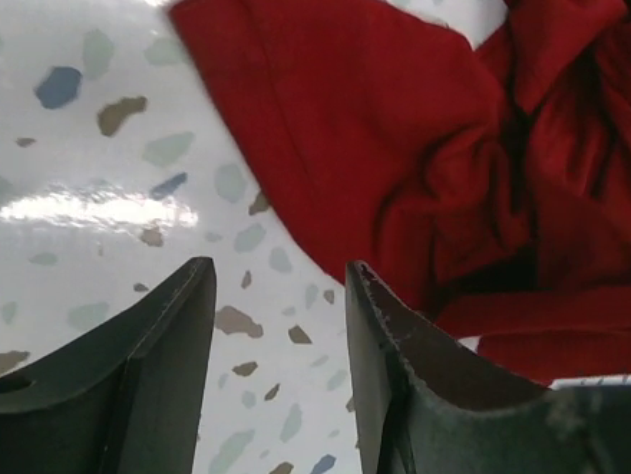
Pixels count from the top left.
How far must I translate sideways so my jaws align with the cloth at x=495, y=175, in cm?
From here, 10.4 centimeters to the right.
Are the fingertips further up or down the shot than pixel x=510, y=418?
The fingertips are further up in the shot.
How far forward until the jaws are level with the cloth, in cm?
10.8 centimeters.
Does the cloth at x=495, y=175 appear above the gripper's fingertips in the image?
Yes.
